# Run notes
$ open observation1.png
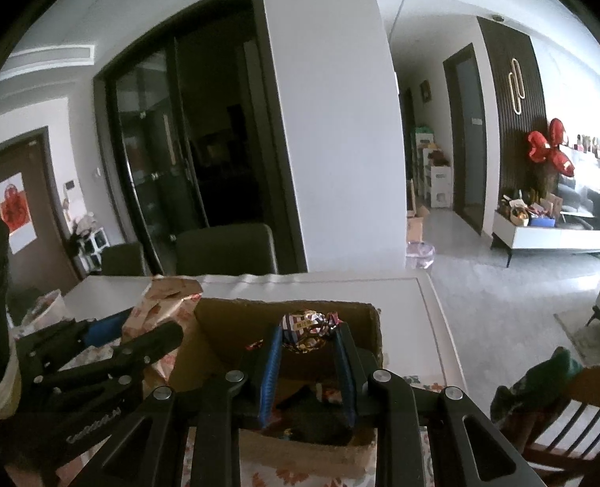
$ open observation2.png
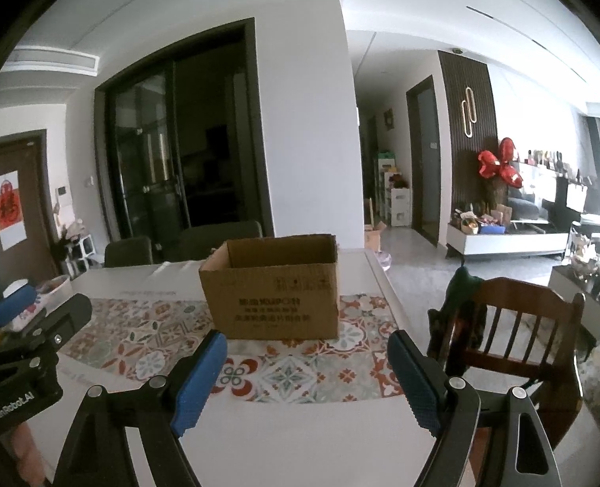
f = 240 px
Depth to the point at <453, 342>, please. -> Approx. 42.6cm.
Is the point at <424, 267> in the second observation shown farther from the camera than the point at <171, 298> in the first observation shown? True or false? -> True.
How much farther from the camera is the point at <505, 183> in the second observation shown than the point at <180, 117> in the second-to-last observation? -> 46.2cm.
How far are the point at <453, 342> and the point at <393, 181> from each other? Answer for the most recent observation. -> Approx. 352.9cm.
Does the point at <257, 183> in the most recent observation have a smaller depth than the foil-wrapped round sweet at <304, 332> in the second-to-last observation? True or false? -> False.
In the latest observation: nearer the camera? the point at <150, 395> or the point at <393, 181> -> The point at <150, 395>.
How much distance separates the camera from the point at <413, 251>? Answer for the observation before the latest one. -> Approx. 151.7cm.
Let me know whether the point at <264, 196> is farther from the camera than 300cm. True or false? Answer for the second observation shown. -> False.
